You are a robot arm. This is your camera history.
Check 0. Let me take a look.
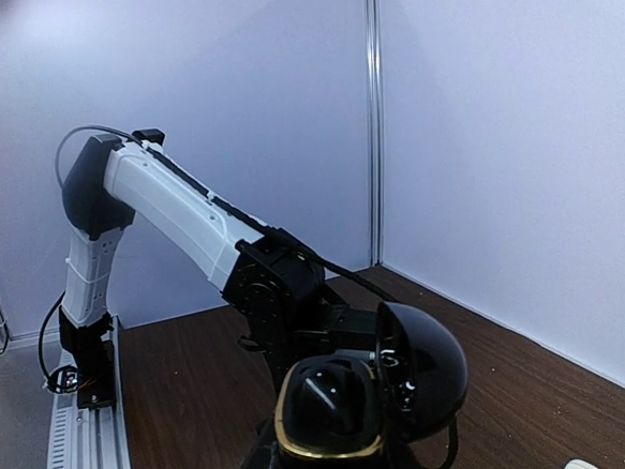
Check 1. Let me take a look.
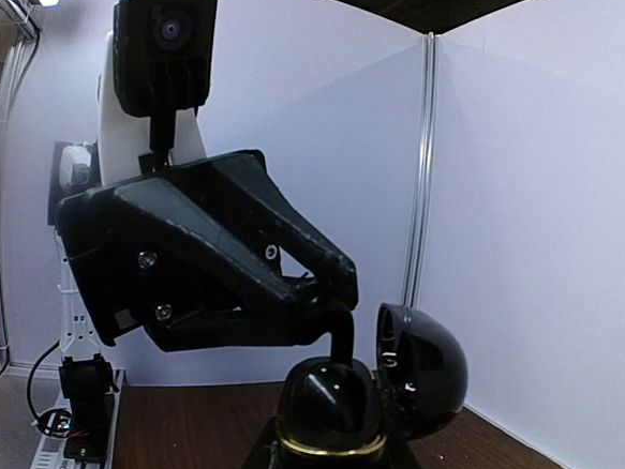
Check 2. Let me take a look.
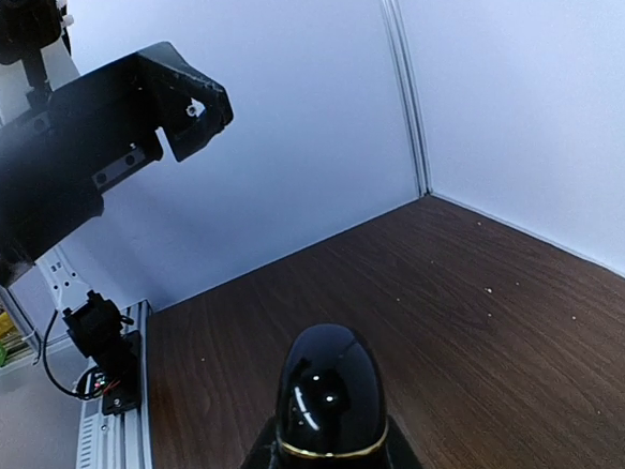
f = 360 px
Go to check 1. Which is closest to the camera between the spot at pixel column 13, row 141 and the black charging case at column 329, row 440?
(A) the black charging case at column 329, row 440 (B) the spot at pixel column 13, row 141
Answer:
A
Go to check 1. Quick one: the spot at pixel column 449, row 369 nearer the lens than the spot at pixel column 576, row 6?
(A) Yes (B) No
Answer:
A
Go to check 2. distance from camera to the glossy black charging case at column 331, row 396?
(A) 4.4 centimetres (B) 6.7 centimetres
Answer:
B
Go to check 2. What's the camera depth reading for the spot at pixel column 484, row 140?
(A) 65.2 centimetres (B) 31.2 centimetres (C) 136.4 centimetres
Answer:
A
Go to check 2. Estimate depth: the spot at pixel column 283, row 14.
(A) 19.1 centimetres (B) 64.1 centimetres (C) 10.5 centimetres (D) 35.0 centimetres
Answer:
B
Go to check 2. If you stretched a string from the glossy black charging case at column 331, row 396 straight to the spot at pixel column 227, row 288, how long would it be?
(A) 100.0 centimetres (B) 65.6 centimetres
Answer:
B
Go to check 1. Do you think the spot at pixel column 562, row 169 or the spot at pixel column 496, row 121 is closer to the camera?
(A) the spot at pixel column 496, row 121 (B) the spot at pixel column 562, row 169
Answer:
B
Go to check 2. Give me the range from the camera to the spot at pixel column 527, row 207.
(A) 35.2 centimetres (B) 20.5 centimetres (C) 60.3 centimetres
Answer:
C
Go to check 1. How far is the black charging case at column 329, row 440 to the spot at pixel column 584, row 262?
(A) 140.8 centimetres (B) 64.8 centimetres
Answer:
B
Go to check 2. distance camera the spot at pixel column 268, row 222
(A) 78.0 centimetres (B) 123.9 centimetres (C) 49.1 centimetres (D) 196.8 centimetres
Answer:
A
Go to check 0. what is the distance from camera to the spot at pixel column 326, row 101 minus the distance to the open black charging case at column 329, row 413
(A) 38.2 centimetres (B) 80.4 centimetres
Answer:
B
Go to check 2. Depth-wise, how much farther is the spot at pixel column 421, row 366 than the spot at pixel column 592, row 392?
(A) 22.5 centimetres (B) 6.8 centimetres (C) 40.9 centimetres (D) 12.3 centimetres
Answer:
D
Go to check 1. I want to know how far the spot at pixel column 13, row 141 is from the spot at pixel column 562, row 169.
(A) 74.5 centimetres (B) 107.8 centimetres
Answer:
B
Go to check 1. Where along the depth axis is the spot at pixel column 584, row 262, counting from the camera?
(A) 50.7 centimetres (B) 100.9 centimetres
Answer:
A
